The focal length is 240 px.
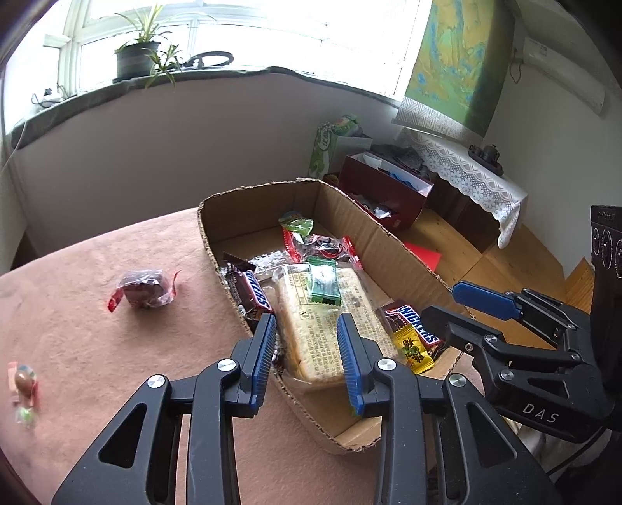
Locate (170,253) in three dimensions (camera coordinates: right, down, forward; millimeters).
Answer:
(-160, -6, 249)

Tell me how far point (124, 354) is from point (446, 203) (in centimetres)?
152.2

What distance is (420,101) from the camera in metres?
0.894

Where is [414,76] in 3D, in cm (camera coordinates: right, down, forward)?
(49.0, -82.2, 76.3)

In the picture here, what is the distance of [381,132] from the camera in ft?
3.253

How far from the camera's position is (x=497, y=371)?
2.80 inches

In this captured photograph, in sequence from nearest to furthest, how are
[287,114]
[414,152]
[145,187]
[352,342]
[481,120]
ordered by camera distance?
[352,342] → [145,187] → [287,114] → [414,152] → [481,120]

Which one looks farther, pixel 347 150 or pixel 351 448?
pixel 347 150

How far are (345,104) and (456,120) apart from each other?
0.959m

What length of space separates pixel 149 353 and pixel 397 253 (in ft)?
0.853

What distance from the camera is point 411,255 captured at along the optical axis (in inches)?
8.84

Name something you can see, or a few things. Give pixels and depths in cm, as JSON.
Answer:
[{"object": "red-wrapped sweet", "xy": [143, 289], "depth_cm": 17.7}, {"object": "green packet", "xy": [324, 280], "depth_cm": 19.2}, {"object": "cardboard box", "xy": [373, 232], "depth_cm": 25.9}, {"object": "cracker pack", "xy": [322, 326], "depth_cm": 16.7}, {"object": "yellow packet", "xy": [414, 349], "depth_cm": 18.7}]

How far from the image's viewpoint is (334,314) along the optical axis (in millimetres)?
178

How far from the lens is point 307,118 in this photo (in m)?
0.758

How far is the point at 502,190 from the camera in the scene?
716 mm

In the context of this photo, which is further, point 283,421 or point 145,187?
point 145,187

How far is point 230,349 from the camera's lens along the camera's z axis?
19.0cm

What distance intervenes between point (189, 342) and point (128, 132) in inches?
24.48
